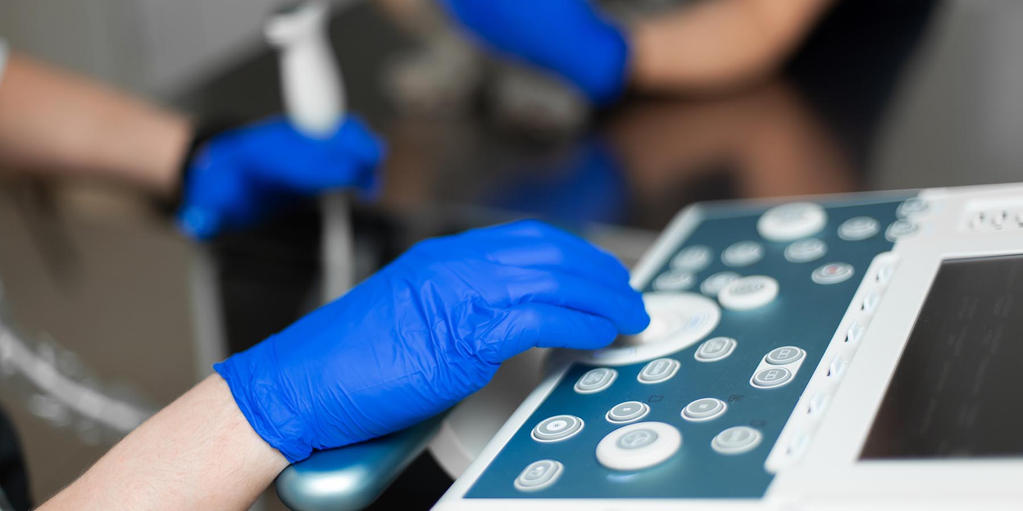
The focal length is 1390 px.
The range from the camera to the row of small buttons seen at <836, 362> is fifty-eight centimetres.
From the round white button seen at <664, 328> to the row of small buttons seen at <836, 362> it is ten centimetres.
